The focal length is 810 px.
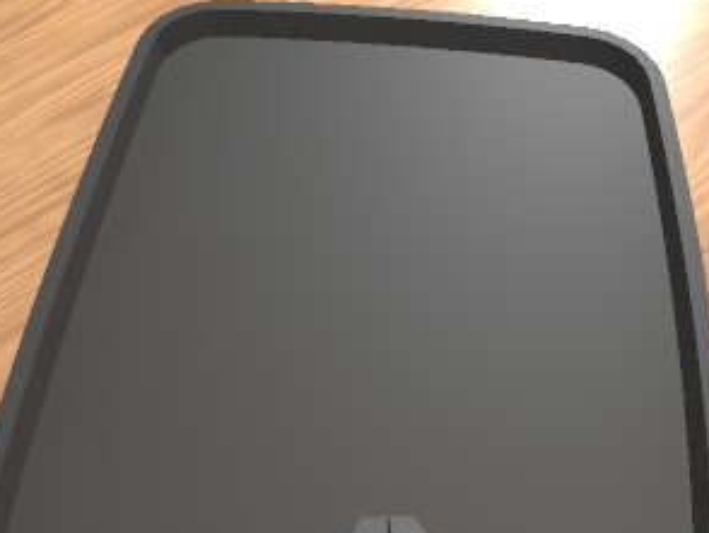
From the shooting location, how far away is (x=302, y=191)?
0.203 m

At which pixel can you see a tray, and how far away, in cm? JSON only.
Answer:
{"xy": [309, 377], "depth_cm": 17.3}

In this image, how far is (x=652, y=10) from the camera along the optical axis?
256mm

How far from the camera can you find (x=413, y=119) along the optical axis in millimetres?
218

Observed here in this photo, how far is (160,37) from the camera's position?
0.743ft

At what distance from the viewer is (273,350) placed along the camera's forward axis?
0.177 meters

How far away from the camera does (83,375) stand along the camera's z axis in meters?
0.173

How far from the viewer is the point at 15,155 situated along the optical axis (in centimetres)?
21.6

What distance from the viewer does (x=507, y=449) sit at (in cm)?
16.4
